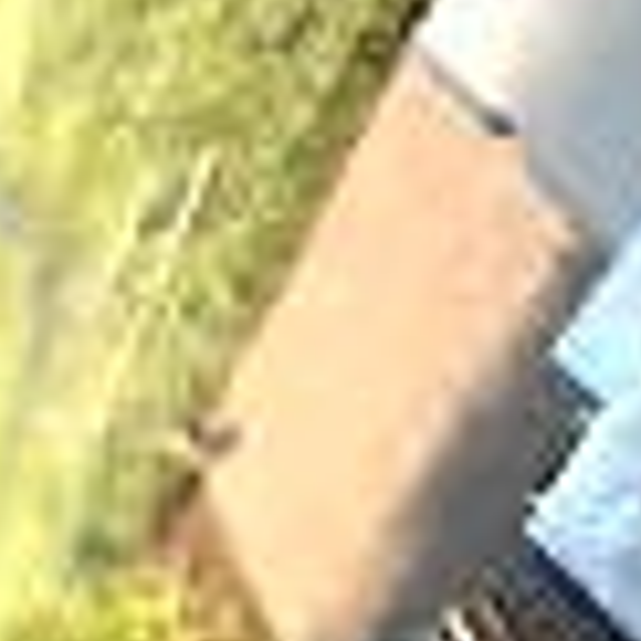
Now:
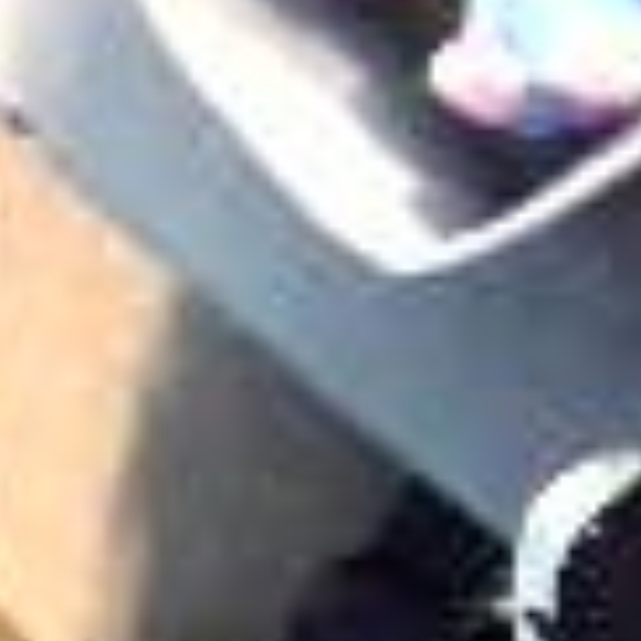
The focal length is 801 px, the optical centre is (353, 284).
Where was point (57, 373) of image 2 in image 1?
[381, 371]
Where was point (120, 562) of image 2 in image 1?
[380, 564]
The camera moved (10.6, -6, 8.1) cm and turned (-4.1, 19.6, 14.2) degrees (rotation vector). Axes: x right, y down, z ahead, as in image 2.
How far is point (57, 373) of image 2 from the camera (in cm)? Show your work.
In image 1: (381, 371)
Lens distortion: too large to triangulate
Depth ≈ 149.4 cm
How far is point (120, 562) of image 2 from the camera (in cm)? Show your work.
In image 1: (380, 564)
Lens distortion: too large to triangulate
Depth ≈ 153.3 cm
